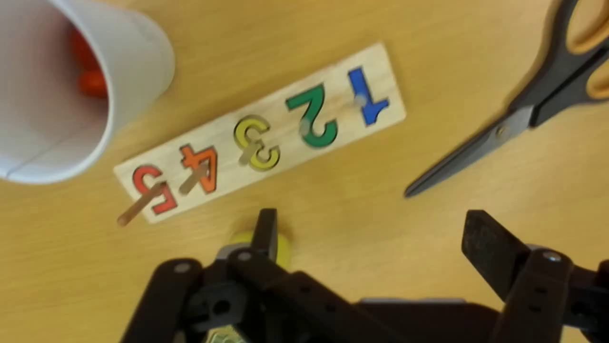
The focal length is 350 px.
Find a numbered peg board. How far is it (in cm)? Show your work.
Location: (280, 128)
Opposite edges: (128, 195), (395, 79)
Size in pixels = √((395 − 128)² + (195 − 79)²) = 291 px
True size ≈ 21.8 cm
Depth = focal length × true size / size in pixels = 350 × 21.8 / 291 = 26.2 cm
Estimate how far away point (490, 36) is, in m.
0.229
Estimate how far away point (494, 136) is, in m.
0.252
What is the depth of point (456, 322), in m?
0.088
